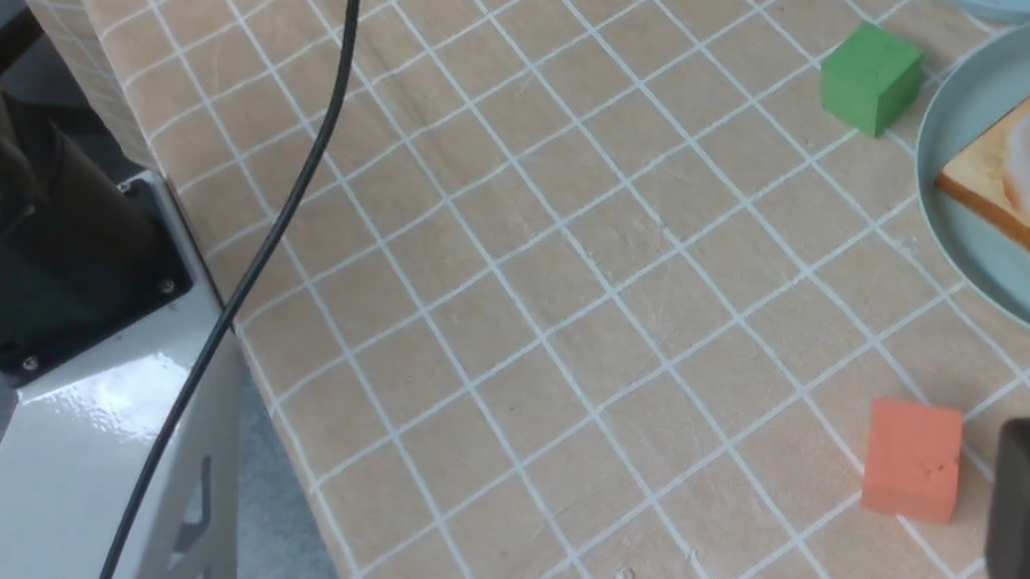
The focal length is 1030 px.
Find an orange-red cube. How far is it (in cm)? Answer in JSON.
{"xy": [915, 434], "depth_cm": 40.3}
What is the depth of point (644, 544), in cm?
43.1
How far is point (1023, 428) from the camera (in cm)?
10.3
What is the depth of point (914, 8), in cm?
55.2
